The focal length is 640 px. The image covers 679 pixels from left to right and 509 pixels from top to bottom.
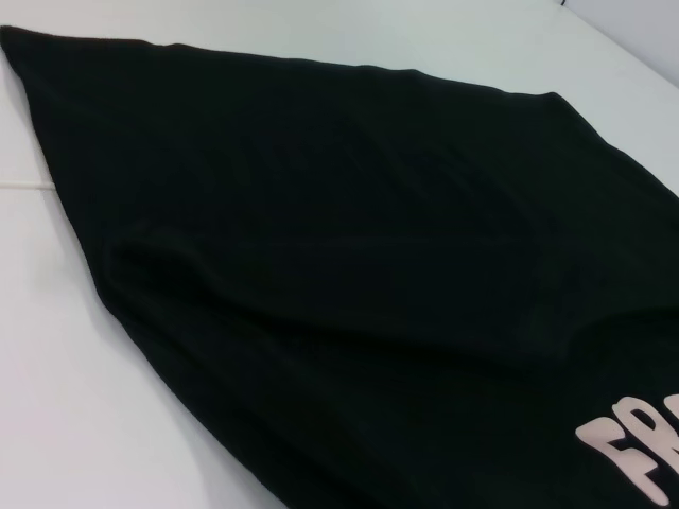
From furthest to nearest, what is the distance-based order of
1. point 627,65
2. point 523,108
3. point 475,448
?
point 627,65 → point 523,108 → point 475,448

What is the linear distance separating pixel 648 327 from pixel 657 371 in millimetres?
42

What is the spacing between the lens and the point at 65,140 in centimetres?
32.3

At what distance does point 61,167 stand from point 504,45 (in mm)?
598

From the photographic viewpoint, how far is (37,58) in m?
0.374

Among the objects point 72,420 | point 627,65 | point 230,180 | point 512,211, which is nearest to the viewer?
point 72,420

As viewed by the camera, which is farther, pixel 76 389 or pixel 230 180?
pixel 230 180

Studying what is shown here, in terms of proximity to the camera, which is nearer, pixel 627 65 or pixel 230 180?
pixel 230 180

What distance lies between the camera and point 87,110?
0.349 m

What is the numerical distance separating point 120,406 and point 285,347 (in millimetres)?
70

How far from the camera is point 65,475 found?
0.200 m

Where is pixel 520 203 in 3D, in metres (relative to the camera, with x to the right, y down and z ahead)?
(0.133, -0.039, 0.458)

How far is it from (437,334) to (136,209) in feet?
0.504

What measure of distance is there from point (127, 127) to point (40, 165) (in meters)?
0.059

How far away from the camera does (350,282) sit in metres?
0.317

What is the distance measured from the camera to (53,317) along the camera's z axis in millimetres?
242

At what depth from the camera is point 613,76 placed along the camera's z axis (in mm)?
833

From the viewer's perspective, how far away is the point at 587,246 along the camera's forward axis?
17.48 inches

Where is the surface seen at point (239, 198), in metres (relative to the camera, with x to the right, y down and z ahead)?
(-0.049, -0.031, 0.338)

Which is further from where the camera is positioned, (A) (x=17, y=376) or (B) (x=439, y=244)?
(B) (x=439, y=244)

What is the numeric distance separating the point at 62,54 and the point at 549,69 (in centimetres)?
56.1

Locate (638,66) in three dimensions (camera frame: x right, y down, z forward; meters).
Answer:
(0.435, -0.273, 0.929)

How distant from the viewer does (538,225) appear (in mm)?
442
